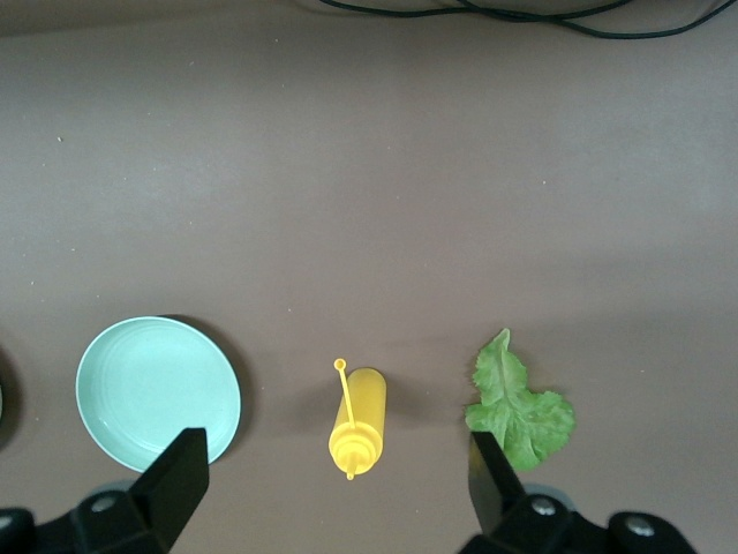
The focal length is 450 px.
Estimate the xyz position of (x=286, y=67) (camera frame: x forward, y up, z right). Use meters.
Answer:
(0.476, 0.227, -0.091)

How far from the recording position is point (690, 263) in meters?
0.49

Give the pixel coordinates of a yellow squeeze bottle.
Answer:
(356, 421)

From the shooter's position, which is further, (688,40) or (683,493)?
(683,493)

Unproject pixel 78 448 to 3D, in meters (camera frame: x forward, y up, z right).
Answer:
(0.566, -0.217, -0.375)

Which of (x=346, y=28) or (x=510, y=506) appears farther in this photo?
(x=346, y=28)

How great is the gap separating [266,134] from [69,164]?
234mm

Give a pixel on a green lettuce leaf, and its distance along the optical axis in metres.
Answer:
(519,409), 0.512 metres

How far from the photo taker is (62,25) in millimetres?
483

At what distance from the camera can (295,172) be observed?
49.3 centimetres

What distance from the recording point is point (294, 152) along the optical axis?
0.49 meters

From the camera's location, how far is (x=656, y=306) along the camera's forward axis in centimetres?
49.5

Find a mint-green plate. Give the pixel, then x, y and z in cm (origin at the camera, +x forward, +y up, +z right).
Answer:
(158, 392), at (54.0, -13.9, -26.0)

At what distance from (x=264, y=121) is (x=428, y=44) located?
192 mm

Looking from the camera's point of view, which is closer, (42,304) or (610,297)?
(610,297)

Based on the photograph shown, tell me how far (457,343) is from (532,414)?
120 mm

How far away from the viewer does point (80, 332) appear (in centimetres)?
54.0

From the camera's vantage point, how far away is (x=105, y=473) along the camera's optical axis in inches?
22.42

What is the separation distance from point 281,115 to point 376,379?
1.013 feet

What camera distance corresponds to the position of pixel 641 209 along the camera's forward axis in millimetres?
479
